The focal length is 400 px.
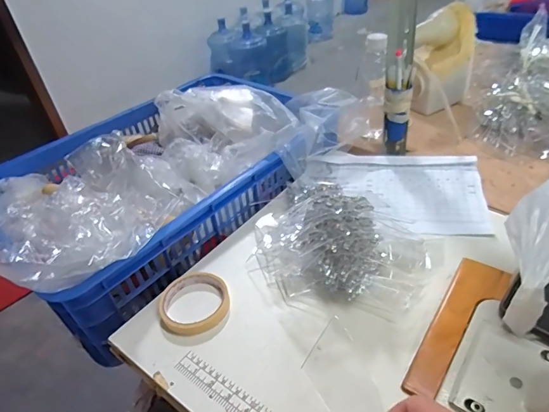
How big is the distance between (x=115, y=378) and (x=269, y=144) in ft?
3.130

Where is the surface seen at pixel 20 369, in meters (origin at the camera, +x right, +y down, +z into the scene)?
(-0.813, 0.524, 1.284)

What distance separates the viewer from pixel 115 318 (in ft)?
1.835

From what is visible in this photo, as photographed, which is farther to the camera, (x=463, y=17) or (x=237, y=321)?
(x=463, y=17)

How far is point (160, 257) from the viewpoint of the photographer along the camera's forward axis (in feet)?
1.950

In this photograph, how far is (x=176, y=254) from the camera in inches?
24.13

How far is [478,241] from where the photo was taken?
0.564 meters

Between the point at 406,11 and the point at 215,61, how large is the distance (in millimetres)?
2273

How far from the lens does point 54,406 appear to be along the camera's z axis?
1.200 meters

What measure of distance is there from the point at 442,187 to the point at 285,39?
231.2cm

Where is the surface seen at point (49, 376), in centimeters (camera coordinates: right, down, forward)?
(-70.8, 53.5, 126.0)

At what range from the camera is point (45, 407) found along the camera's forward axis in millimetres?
1204

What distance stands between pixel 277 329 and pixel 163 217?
22.5 cm

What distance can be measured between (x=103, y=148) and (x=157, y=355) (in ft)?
0.988

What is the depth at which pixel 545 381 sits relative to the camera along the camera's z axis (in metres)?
0.381

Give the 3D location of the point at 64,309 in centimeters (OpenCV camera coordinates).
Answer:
(-25.8, 12.7, 49.2)

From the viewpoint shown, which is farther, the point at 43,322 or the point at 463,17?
the point at 43,322

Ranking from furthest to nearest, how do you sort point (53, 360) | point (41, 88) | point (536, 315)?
point (41, 88) > point (53, 360) > point (536, 315)

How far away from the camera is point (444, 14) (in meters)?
0.823

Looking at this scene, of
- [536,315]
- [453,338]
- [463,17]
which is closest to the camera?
[536,315]

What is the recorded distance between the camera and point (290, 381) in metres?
0.429

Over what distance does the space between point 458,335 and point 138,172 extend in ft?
1.600
